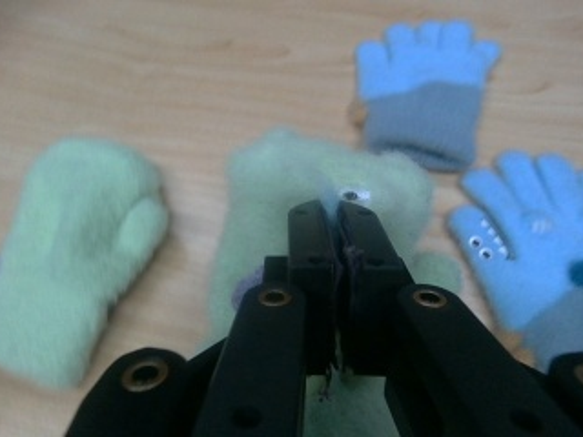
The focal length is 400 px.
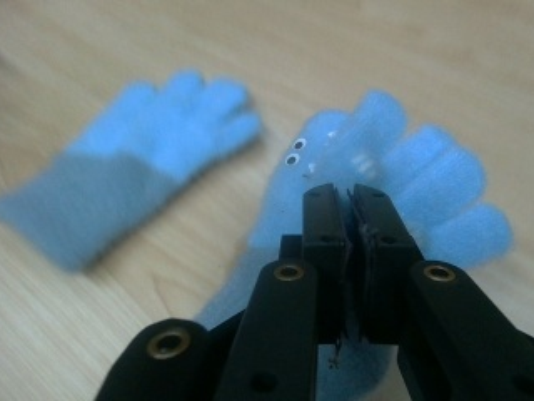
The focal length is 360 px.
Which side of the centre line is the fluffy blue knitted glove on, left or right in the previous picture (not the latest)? right
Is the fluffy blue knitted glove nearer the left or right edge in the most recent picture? left
